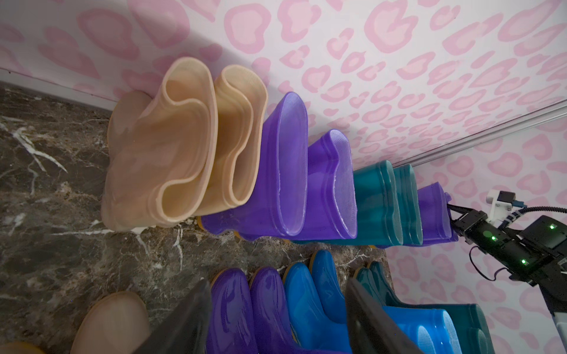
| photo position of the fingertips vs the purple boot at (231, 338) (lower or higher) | higher |
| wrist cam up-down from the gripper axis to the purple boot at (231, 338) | 11.5 inches down |
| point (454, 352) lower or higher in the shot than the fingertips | lower |
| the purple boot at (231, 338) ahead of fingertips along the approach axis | 4.8 inches |
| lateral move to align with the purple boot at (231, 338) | 3.0 inches to the left |
